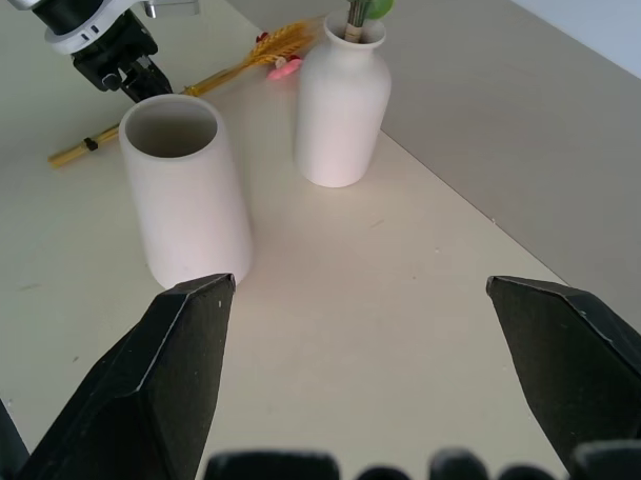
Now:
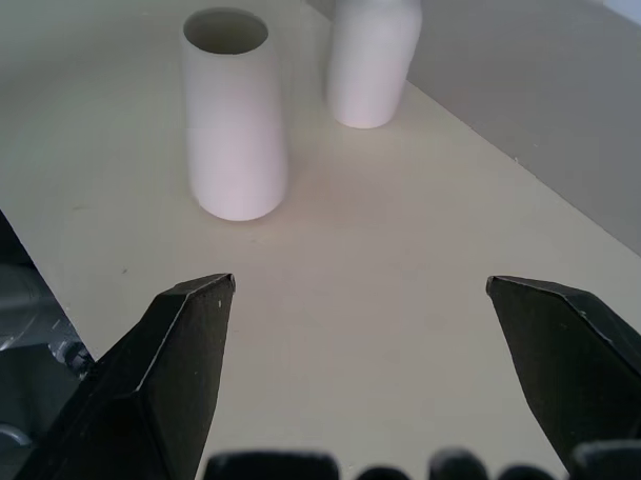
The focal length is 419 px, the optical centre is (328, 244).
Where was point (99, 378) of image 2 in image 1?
on the gripper
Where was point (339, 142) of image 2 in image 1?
[310, 203]
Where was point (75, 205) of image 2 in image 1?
[29, 287]
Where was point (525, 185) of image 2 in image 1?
[501, 242]
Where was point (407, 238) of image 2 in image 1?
[378, 309]
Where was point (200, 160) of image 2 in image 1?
[156, 248]
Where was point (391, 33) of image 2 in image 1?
[357, 102]
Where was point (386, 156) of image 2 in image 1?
[358, 216]
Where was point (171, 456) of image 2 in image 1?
on the gripper
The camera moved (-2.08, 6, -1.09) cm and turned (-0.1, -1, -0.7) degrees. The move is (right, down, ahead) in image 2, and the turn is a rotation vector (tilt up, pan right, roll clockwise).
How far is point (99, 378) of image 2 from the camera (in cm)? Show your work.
Same point in image 1: it moves with the camera, so can't triangulate
Estimated depth: about 6.0 cm
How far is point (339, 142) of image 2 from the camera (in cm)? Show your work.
Same point in image 1: (310, 203)
Lens distortion: small
Corrected for the turn = (310, 203) rotated by (0.1, 1, 0.7) degrees = (318, 202)
Disparity in y = 202 - 142 = 60 px
Pixels from centre = 202 - 244 = -42 px
Depth = (focal length * move down - pixels from centre * move ahead) / disparity = (419 * 6 - (-42) * (-1.09)) / 60 = (2514 - 45.78) / 60 = 2468.22 / 60 = 41.1 cm
